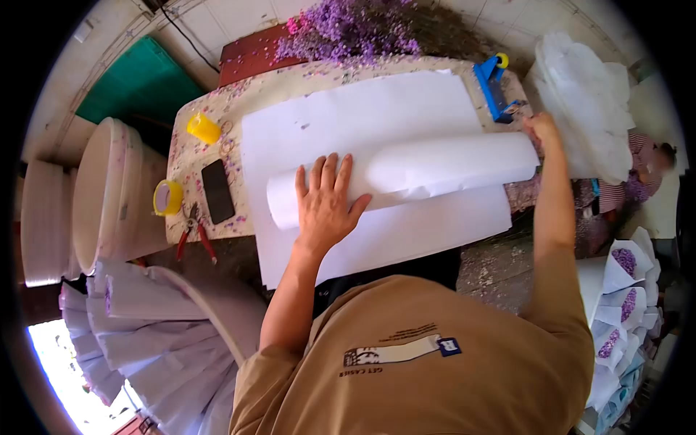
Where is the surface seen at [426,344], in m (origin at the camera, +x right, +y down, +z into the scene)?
(0.084, 0.140, 0.229)

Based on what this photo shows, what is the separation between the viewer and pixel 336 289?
0.471 m

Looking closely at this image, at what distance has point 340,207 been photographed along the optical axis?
14.44 inches

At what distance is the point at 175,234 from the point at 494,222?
2.894 ft

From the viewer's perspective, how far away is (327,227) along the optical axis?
1.176 feet

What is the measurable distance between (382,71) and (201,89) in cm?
82.7

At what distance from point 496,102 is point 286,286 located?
70.3 cm

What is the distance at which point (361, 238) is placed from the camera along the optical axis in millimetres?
500

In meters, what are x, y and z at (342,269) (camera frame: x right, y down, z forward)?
(-0.030, 0.094, 0.488)

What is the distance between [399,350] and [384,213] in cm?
32.4

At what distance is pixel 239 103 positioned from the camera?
1.679ft

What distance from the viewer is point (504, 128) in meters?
0.500

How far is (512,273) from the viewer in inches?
43.42

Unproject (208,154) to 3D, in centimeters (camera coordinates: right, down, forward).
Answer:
(-41.5, -20.3, 50.5)

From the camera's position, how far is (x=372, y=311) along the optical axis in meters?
0.330

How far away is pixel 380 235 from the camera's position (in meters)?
0.497
